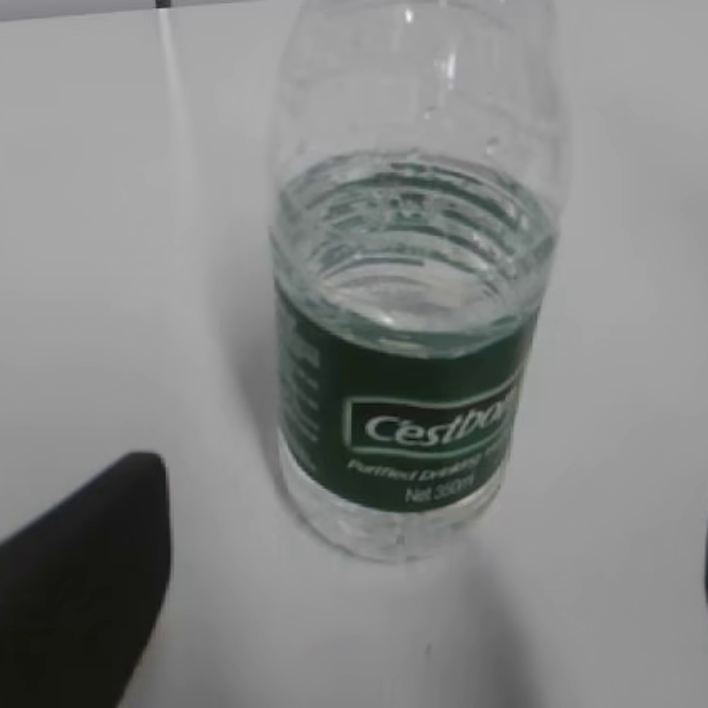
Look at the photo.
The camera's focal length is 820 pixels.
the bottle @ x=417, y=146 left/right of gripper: left
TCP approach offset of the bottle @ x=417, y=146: 25.3 centimetres
